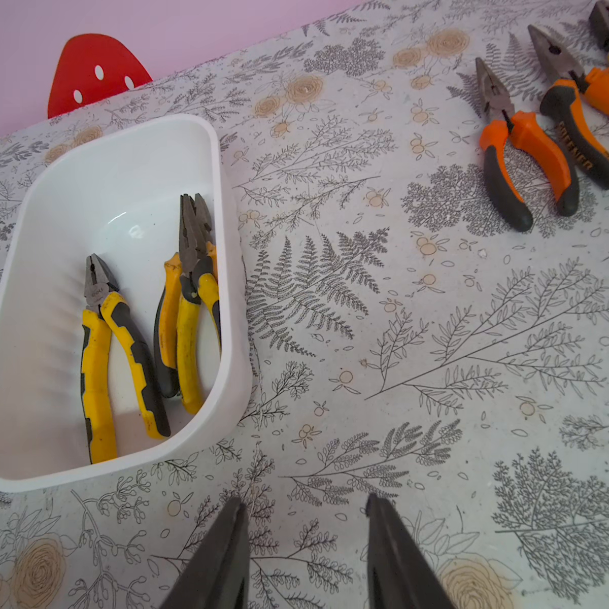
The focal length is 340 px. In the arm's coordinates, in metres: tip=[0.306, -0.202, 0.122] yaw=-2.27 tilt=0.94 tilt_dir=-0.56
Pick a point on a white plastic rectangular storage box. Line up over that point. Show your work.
White plastic rectangular storage box: at (26, 369)
Spot straight below the gripper: (354, 500)
Gap right in the picture ≈ -0.211 m
Gap up in the picture ≈ 0.076 m
Picture right, in the arm's axes = (cos(yaw), sin(yaw)) = (cos(-2.27), sin(-2.27)) = (-0.644, -0.765)
Picture up, in the arm's axes = (-sin(yaw), cos(yaw)) = (0.765, -0.644)
Move = gap right × picture right + gap up × picture up = -0.211 × (-0.644, -0.765) + 0.076 × (0.765, -0.644) = (0.194, 0.112) m
Target = tip + move = (0.306, -0.202) + (0.194, 0.112) = (0.500, -0.090) m
Distance to move = √(0.194² + 0.112²) = 0.224 m
Lined up to begin with (within 0.02 m)? 0.224 ≥ 0.02, so no
